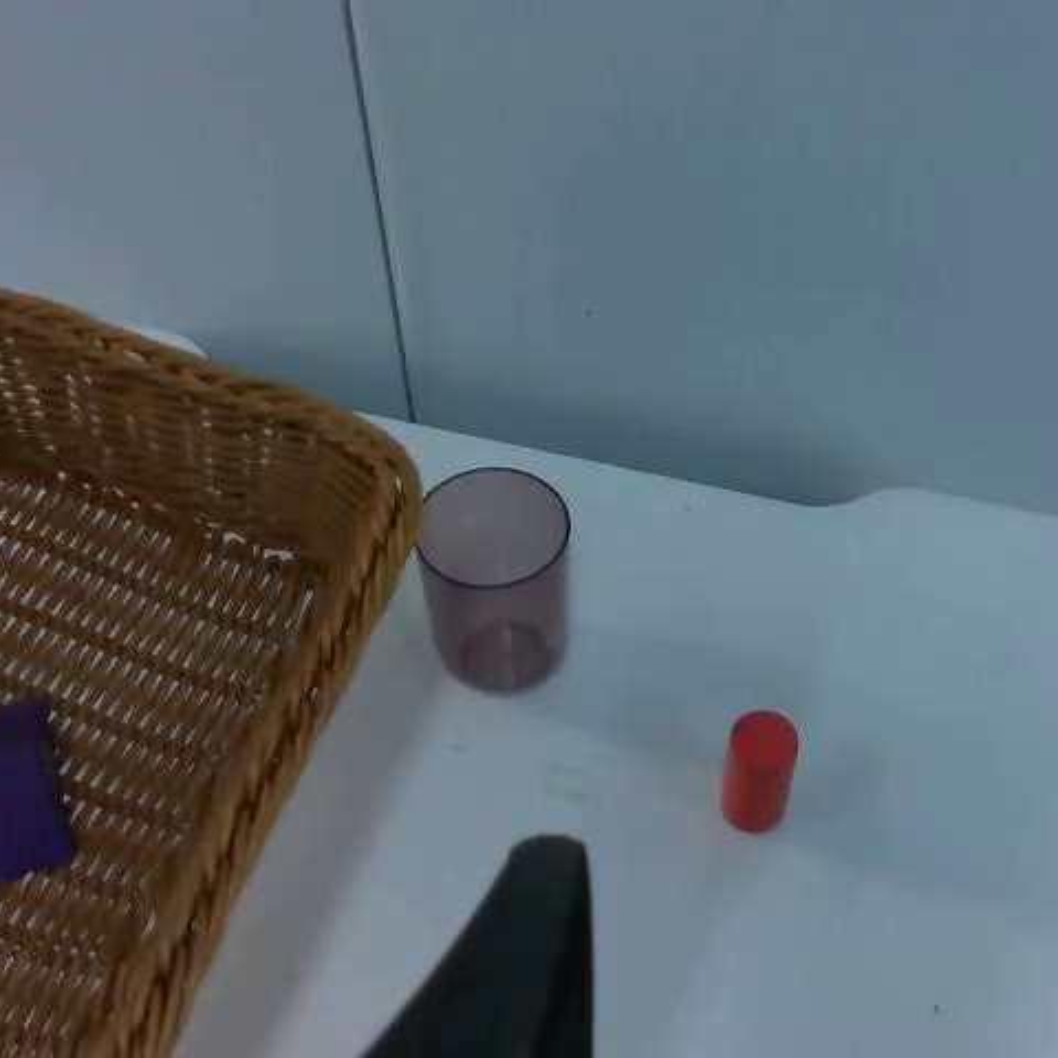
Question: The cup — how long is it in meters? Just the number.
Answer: 0.11

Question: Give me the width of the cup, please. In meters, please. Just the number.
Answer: 0.06

